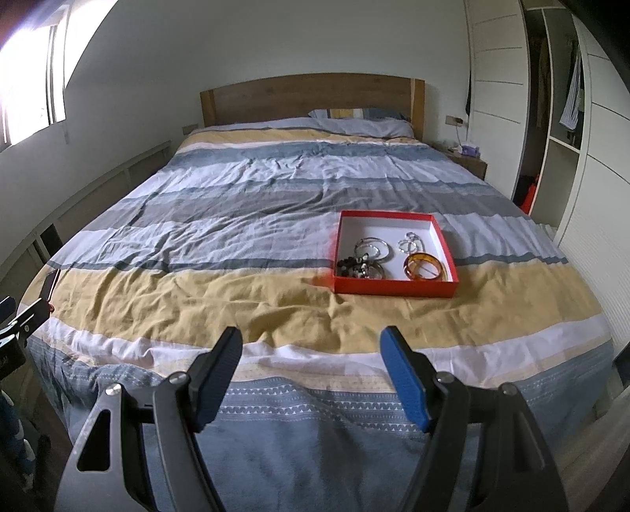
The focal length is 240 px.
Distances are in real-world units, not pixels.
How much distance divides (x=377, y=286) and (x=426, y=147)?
4.077ft

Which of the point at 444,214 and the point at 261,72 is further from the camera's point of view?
the point at 261,72

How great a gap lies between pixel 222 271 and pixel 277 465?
1.126ft

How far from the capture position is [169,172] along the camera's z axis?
1.038 meters

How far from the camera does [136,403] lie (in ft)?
0.171

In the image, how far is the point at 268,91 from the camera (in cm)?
153.2

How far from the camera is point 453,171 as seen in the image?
85.0 centimetres

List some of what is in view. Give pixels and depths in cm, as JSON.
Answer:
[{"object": "bed", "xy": [276, 220], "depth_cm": 55.5}, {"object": "red box", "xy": [395, 251], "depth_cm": 44.7}]

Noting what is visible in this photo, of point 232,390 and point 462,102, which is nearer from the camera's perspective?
point 232,390

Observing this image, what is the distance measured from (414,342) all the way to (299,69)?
2.012 meters

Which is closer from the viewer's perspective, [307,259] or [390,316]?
[390,316]

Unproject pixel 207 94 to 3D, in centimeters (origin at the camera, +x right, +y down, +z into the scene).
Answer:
(-87.7, -143.4, 151.8)

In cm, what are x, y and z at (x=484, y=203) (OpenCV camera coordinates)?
(53.6, -18.9, 59.2)

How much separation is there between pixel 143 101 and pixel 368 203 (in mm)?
2055

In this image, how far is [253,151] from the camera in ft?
3.843

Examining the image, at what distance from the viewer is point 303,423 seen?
189mm

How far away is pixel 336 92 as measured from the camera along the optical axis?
59.67 inches

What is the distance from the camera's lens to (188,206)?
26.07 inches
